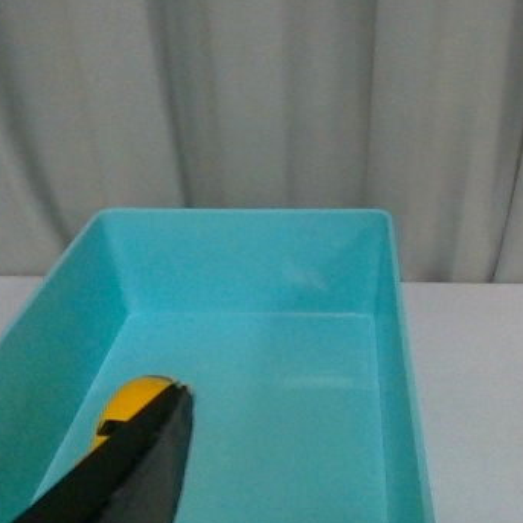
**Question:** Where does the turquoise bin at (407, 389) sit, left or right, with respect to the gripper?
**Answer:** right

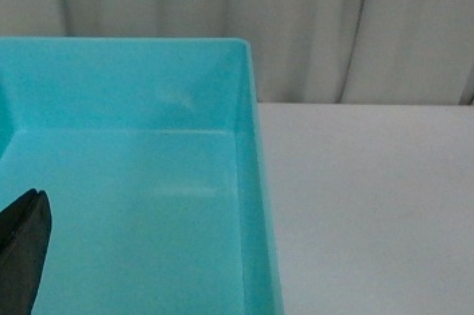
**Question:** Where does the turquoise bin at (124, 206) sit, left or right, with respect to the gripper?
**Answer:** left

